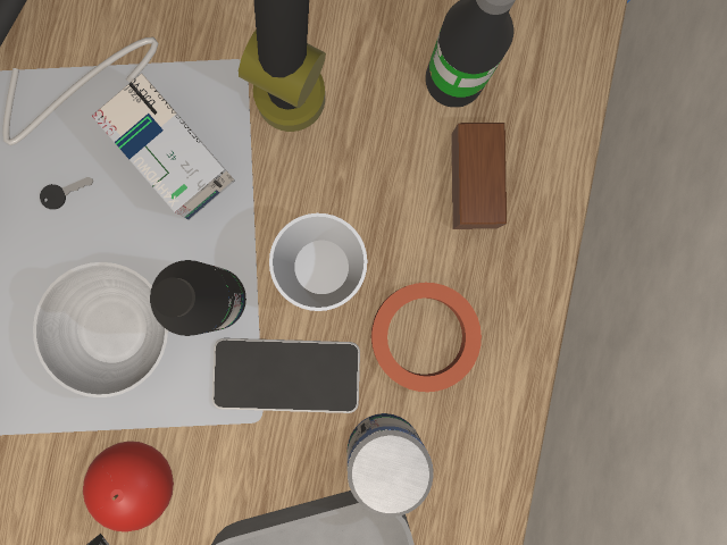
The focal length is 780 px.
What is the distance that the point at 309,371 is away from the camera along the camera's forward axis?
2.524 ft

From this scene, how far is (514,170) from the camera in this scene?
0.79 metres

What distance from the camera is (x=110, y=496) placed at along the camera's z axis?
2.277 ft

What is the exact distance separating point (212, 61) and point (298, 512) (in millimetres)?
454

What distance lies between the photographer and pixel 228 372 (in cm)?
76.7

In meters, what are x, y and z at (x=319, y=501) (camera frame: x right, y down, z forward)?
(-0.043, 0.224, 0.763)

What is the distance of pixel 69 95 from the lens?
0.78 metres

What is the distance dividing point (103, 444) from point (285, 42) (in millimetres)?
438

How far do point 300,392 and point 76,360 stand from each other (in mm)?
222

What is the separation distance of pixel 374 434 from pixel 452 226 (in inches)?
9.18

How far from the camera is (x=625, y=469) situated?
2.489 feet

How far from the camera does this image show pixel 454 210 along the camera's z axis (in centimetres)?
76.9

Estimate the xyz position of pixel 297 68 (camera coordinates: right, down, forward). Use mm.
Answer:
(-56, -170, 650)

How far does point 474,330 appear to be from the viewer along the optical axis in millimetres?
760

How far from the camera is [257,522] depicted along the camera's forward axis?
744mm

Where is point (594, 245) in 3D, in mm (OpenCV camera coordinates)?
(294, -34, 1000)
